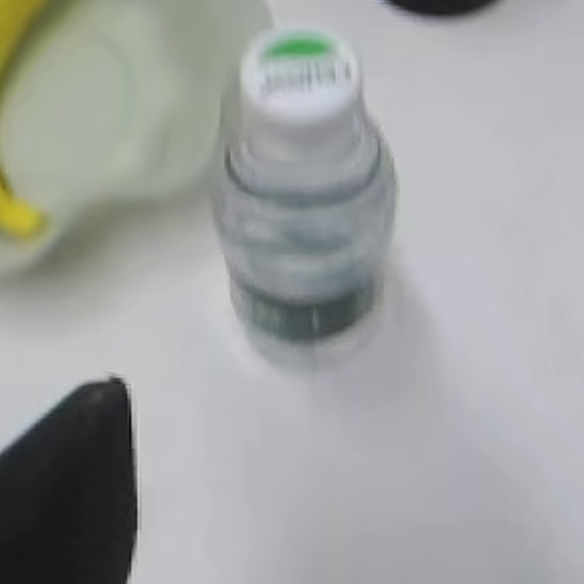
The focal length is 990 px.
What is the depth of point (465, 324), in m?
0.398
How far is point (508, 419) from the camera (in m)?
0.381
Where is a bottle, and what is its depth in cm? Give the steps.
Position in the image: (304, 197)
Edge pixels: (215, 186), (395, 186)
Size in the image = 395 − 215 = 180 px
Real size ≈ 5.3 cm
Distance = focal length × real size ÷ size in the image = 990 × 5.3 ÷ 180 = 29.1 cm
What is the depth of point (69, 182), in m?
0.421
